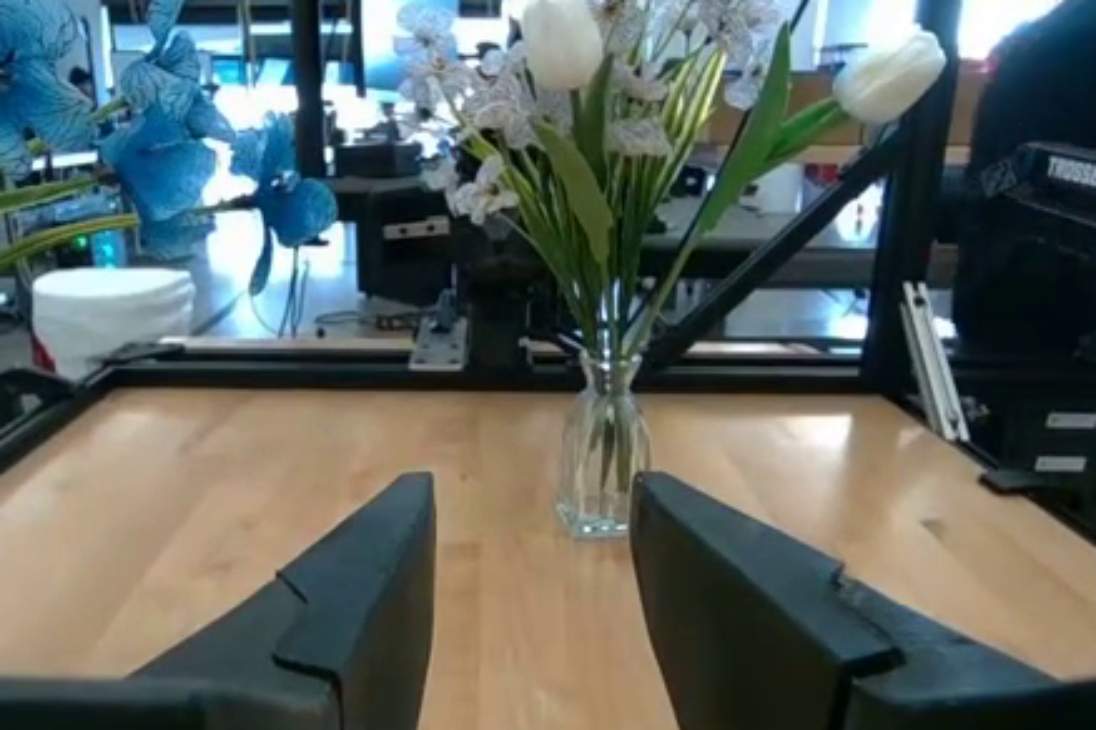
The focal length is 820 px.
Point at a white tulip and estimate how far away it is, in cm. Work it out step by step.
Location: (884, 84)
Endpoints: (874, 50), (911, 106)
Apparent span = sqrt((911 - 874)^2 + (106 - 50)^2) = 67 px
Physical span ≈ 3.0 cm
Distance from the camera = focal length * physical span / apparent span = 820 * 3.0 / 67 = 36.7 cm
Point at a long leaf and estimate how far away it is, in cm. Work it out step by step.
Location: (588, 201)
Endpoints: (553, 129), (609, 247)
Apparent span = sqrt((609 - 553)^2 + (247 - 129)^2) = 131 px
Physical span ≈ 6.9 cm
Distance from the camera = focal length * physical span / apparent span = 820 * 6.9 / 131 = 43.2 cm
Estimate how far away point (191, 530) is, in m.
0.511
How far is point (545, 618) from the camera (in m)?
0.421
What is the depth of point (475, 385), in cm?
77.2
